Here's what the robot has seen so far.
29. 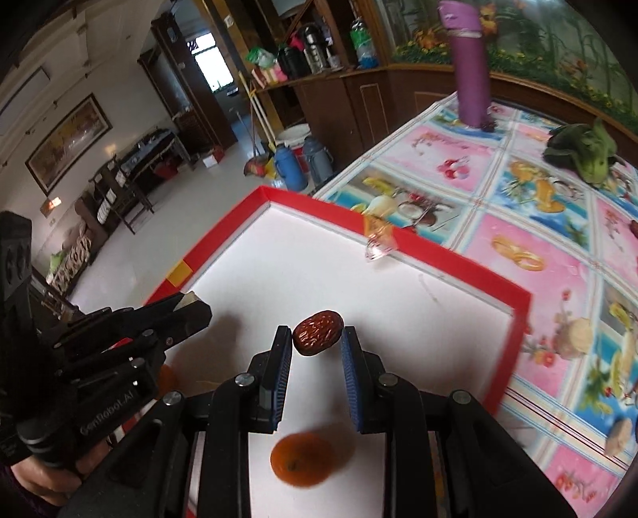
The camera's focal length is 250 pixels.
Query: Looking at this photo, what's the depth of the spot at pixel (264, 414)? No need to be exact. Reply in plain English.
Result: It's 0.07 m away.
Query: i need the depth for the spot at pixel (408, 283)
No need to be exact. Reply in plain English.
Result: Maybe 0.16 m.
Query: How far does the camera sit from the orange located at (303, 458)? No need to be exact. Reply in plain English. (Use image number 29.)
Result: Around 0.09 m.
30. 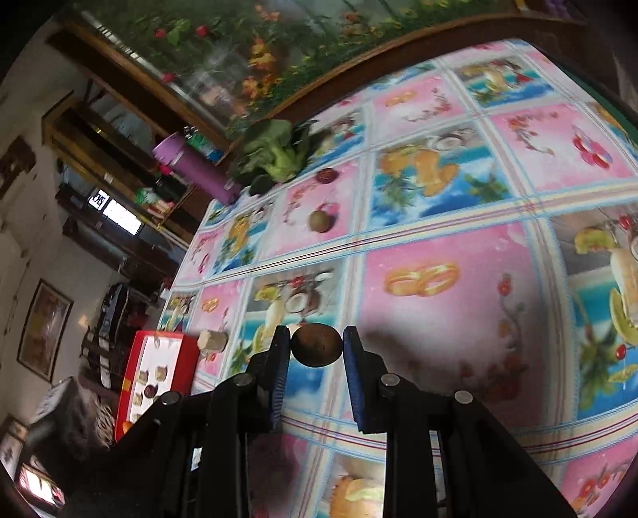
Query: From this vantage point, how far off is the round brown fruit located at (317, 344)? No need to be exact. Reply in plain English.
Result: Roughly 0.12 m from the viewpoint.
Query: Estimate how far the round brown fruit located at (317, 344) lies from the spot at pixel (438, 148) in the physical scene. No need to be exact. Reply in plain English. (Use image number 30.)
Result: Approximately 0.21 m.
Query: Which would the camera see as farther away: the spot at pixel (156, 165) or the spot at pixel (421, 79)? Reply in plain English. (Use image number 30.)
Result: The farther one is the spot at pixel (156, 165).
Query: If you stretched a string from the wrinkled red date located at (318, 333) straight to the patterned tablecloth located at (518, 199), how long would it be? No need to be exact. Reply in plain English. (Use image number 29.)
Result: Estimated: 0.24 m.
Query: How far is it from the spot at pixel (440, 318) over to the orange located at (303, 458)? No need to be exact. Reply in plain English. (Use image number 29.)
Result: 0.12 m
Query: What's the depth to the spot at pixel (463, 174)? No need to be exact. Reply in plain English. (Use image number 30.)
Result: The camera is 0.16 m from the spot at pixel (463, 174).
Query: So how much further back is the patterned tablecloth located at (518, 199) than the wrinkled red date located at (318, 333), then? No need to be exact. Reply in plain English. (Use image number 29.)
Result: Around 0.06 m deeper.
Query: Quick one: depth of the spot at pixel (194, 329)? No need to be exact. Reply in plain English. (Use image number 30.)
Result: 0.32 m, roughly.
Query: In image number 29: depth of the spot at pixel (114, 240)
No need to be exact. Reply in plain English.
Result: That's 2.64 m.
